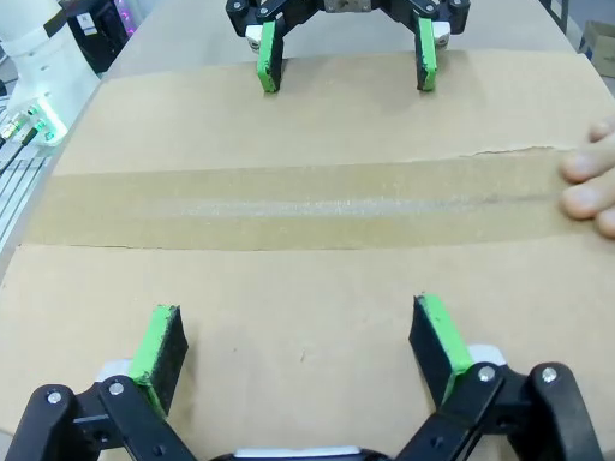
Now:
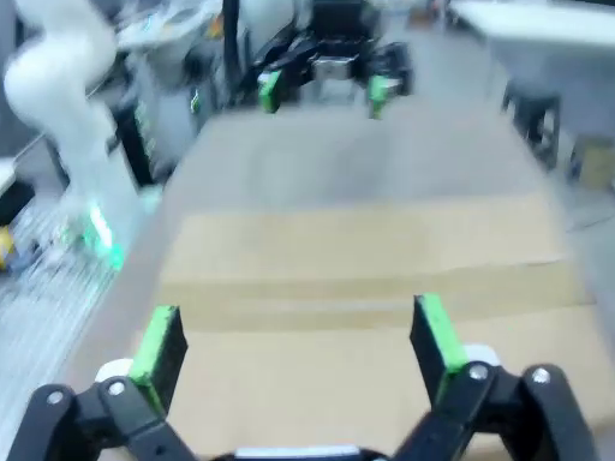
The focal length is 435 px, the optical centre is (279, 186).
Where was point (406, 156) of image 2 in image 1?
hidden
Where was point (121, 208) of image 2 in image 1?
[74, 94]
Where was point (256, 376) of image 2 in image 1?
hidden
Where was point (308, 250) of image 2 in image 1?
[254, 119]
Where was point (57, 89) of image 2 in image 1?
out of view
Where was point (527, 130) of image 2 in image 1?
hidden
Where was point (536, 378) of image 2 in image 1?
on the gripper
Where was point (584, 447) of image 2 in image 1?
on the gripper
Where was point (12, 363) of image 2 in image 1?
out of view
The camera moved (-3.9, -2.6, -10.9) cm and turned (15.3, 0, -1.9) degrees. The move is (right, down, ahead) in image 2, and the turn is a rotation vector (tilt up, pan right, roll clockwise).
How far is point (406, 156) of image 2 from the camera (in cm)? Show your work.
Match in image 1: hidden, so can't triangulate
Depth by eye ≈ 66.5 cm
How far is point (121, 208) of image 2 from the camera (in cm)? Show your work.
Match in image 1: (74, 94)
Lens distortion: too large to triangulate
Depth by eye ≈ 76.8 cm
